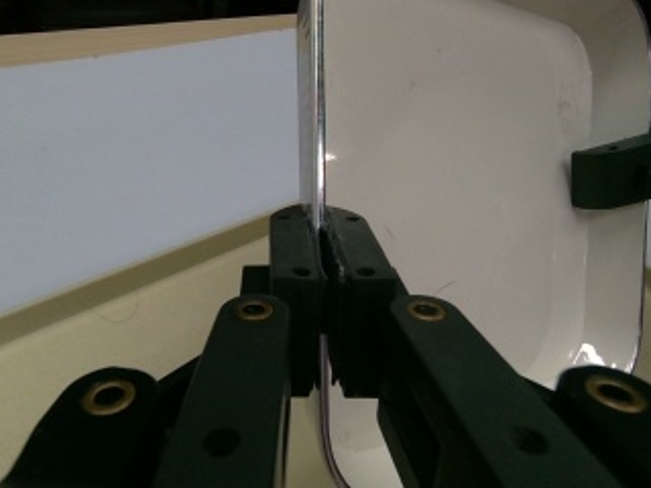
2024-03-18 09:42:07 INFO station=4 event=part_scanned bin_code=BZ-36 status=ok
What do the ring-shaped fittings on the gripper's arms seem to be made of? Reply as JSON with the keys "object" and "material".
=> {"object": "ring-shaped fittings", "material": "metal"}
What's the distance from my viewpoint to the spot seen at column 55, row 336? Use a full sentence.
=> Measured from the camera, the spot seen at column 55, row 336 is 0.177 meters away.
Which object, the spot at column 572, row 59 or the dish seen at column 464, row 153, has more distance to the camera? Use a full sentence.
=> Comparing how far the spot at column 572, row 59 and the dish seen at column 464, row 153 are from the camera, the farther is the spot at column 572, row 59.
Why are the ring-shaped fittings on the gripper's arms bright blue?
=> They aren't blue; they're brass-coloured.
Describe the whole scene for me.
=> A dark two-jawed gripper is holding the rim of a pale, shallow container with rounded corners, which is tipped up on its side. Another dark piece touches the container at the right. On the left there is a flat bluish-white surface with beige areas around it.
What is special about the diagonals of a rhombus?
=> The diagonals of a rhombus cross at right angles and cut each other in half.
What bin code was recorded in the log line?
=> BZ-36
